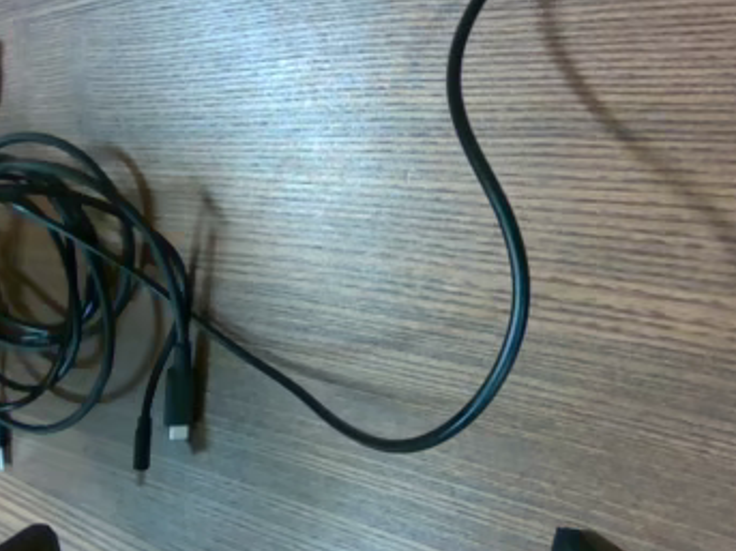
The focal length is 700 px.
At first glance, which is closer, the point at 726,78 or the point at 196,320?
the point at 726,78

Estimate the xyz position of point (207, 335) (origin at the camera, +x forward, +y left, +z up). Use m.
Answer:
(0.264, 0.062, -0.023)

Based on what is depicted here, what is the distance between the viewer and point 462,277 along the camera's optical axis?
0.698ft

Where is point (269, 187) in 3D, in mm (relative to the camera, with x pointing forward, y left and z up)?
(243, 35, 30)

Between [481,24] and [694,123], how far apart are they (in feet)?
0.206

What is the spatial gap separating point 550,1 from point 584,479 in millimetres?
133

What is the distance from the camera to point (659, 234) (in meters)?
0.186

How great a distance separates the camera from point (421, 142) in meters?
0.214

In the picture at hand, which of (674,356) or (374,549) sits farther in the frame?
(374,549)

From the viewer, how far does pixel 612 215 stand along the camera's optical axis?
7.53 inches

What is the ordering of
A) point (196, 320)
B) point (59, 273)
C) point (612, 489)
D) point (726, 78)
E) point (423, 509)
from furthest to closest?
point (59, 273) → point (196, 320) → point (423, 509) → point (612, 489) → point (726, 78)

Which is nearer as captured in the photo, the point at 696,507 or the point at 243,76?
the point at 696,507

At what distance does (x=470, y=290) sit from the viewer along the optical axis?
21.2 cm

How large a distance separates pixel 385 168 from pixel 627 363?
0.299ft

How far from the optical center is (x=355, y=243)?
0.229m

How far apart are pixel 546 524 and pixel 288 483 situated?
9.4 centimetres

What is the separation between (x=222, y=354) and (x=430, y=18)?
0.457 ft

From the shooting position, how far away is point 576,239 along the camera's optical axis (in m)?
0.196

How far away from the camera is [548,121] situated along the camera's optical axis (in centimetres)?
19.6

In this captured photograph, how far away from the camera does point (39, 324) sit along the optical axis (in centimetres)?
30.6

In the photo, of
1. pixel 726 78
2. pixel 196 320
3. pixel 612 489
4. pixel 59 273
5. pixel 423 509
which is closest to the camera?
pixel 726 78

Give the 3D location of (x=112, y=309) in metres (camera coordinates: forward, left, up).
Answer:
(0.282, 0.106, -0.014)

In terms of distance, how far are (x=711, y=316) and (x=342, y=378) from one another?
113mm
